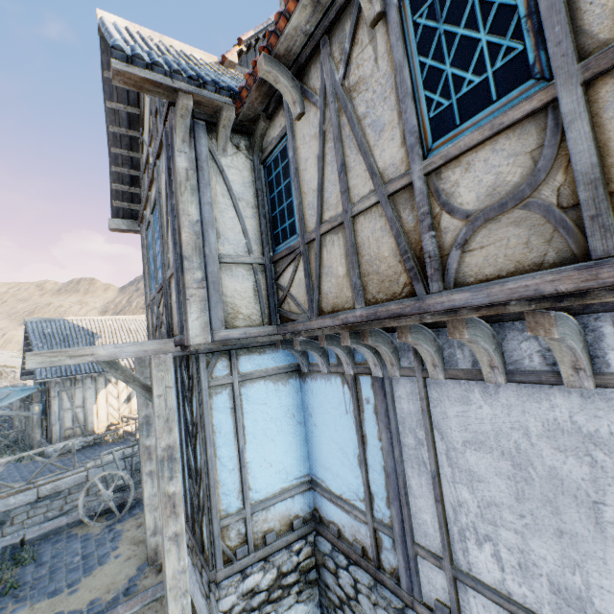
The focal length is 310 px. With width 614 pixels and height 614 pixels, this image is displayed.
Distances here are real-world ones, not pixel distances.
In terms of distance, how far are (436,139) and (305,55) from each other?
2132 millimetres

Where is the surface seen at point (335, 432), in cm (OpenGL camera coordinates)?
(39, -172, -422)

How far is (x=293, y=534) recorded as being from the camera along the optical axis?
4.47m

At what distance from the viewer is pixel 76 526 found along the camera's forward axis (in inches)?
296

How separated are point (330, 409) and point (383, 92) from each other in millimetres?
3656

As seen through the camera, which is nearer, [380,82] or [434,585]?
[380,82]

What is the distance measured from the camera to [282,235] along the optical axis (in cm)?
400

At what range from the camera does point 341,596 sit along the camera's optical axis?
393 cm

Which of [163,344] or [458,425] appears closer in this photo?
[458,425]

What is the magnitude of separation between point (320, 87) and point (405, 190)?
5.45 feet

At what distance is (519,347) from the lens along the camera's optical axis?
7.53 ft

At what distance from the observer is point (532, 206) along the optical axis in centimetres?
168

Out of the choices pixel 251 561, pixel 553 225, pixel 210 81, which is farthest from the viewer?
pixel 251 561

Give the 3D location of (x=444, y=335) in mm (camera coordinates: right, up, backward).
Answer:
(1253, -258, -2795)

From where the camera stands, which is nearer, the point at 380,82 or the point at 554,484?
the point at 554,484

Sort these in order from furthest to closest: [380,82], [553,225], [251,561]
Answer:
[251,561] → [380,82] → [553,225]

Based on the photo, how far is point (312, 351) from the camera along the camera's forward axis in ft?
13.6

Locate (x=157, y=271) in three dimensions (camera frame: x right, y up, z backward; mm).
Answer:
(-2602, 611, -5355)

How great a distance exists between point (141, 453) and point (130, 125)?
664 centimetres

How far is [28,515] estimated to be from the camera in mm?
10016

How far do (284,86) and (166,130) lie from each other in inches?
68.2

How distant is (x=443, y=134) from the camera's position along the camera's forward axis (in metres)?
2.09

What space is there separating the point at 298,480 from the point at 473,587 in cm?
259
